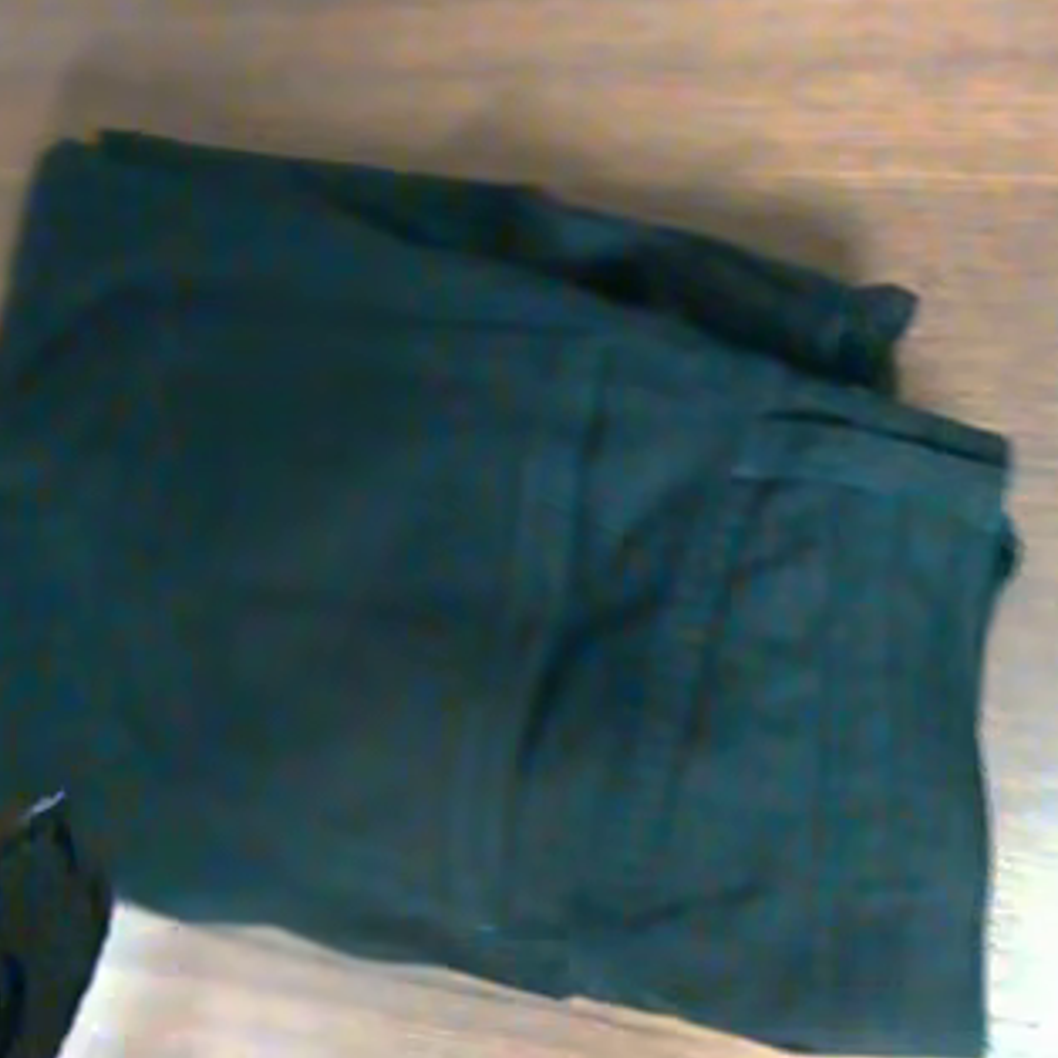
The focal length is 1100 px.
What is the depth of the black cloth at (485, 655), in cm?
30.1
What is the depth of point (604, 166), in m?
0.357
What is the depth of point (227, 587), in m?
0.296
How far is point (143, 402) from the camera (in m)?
0.313
